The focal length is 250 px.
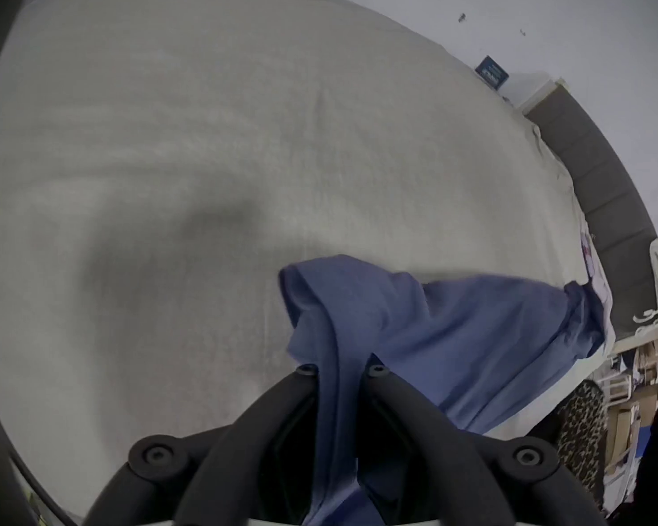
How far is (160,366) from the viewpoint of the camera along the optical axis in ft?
0.348

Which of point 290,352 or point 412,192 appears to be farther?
point 412,192

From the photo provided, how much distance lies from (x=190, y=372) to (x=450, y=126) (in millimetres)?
433

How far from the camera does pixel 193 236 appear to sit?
134mm

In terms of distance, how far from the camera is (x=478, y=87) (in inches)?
23.82

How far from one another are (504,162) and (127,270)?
57.5 centimetres

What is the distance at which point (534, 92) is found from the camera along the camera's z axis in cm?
79.7

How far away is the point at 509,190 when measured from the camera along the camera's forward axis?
1.160ft

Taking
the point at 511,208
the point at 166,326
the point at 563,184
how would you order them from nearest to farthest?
the point at 166,326, the point at 511,208, the point at 563,184

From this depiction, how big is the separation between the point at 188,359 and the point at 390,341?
119mm

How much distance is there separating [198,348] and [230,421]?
0.042 meters

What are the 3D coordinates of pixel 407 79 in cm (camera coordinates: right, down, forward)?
(12.7, -30.2, 33.0)

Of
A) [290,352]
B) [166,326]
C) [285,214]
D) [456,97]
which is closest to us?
[166,326]

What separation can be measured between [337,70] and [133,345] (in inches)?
13.14

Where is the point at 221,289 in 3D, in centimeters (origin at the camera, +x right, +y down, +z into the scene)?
(-6.0, 1.5, 13.2)

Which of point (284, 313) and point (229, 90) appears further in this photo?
point (229, 90)

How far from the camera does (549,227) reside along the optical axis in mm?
413

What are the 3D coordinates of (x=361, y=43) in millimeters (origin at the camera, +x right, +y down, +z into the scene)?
(51, -379, 323)

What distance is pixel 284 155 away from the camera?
6.99 inches

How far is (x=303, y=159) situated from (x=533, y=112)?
1.361 m

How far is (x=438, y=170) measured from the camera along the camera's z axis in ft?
0.860

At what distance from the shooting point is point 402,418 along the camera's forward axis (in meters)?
0.064
